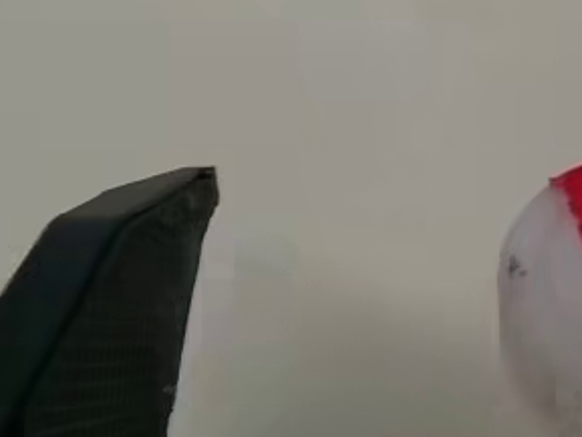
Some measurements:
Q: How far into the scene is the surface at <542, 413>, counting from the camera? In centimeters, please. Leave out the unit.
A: 9
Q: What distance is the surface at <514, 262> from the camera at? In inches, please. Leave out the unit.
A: 3
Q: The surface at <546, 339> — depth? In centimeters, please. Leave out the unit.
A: 8
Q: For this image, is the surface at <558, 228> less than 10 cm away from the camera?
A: Yes
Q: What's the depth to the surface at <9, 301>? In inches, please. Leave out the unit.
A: 3
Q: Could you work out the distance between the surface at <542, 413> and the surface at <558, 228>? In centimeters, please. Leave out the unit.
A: 2
